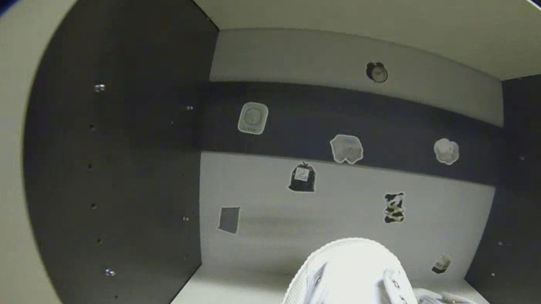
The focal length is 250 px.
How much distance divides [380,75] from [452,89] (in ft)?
0.39

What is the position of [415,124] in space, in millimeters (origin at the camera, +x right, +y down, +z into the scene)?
(187, -51, 284)

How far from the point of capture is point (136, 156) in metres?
0.18

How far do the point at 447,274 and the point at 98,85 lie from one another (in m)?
0.52

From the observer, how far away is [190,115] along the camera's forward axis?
27.4 cm

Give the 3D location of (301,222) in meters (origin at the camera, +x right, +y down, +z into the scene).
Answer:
(0.041, 0.105, 0.310)

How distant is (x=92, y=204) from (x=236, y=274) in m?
0.25

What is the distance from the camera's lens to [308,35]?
0.958ft

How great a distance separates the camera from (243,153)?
309mm

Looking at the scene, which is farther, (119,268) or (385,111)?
(385,111)

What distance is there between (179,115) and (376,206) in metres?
0.27

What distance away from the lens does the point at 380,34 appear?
279mm

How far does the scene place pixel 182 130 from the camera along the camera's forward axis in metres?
0.26

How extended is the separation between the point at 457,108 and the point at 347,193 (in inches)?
8.77

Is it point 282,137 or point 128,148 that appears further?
point 282,137

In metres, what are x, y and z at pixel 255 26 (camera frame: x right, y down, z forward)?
(-0.023, -0.198, 0.298)

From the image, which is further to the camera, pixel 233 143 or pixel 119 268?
pixel 233 143

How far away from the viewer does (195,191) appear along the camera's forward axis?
0.31m

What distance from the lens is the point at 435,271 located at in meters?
0.29

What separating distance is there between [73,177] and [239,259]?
0.28 metres

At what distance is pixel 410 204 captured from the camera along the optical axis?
0.29m
